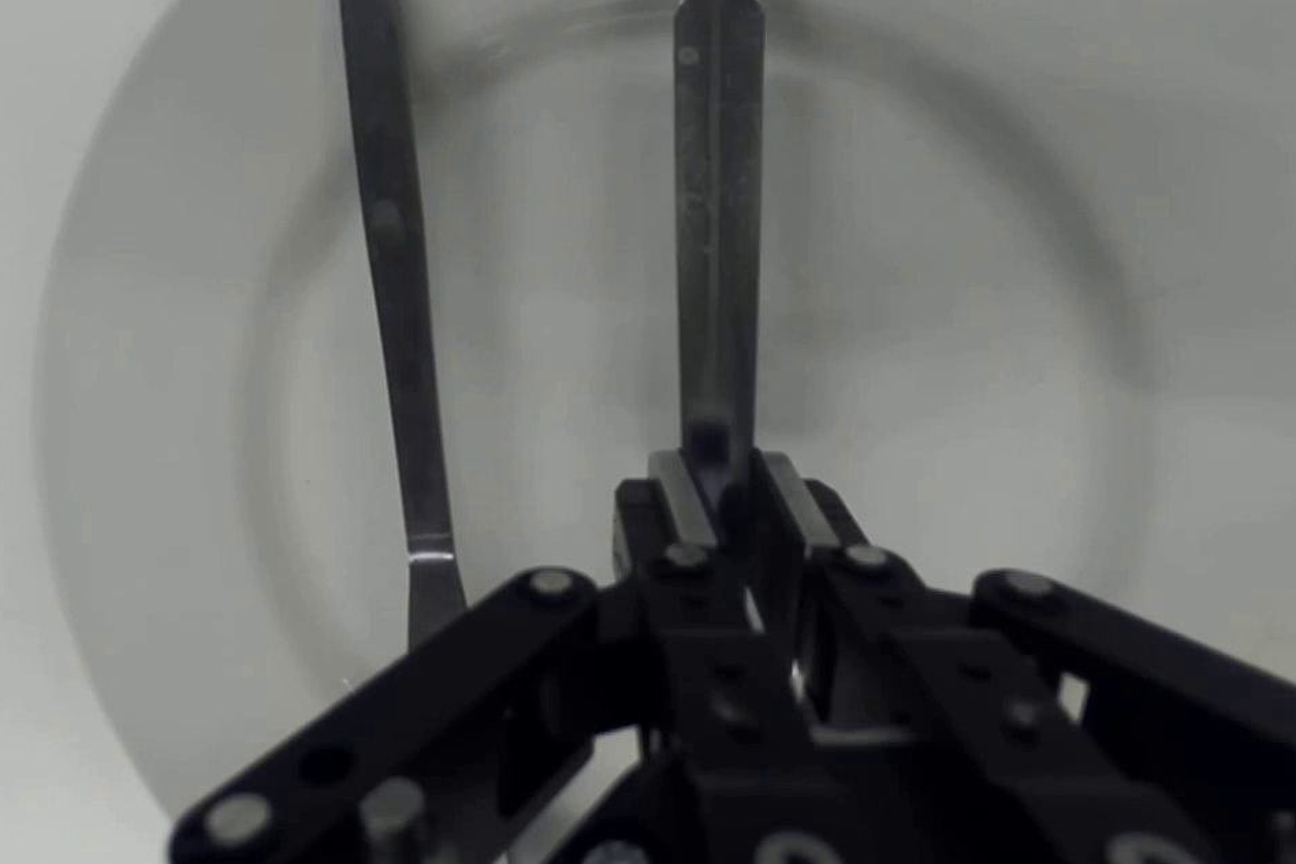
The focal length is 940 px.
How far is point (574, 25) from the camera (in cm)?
18.3
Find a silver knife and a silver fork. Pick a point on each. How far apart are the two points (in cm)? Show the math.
Silver knife: pixel (401, 294), depth ≈ 17.8 cm
Silver fork: pixel (719, 224), depth ≈ 16.4 cm
Gap across the image ≈ 5.9 cm
Depth gap = 17.8 - 16.4 = 1.4 cm
Total distance = sqrt(gap across the image^2 + depth gap^2) = sqrt(5.9^2 + 1.4^2) = 6.1 cm
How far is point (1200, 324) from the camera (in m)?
0.16
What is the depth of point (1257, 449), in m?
0.16
